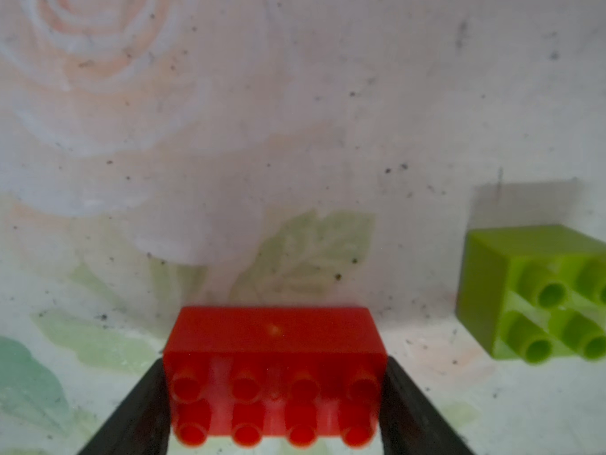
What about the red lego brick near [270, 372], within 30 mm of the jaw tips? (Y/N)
Y.
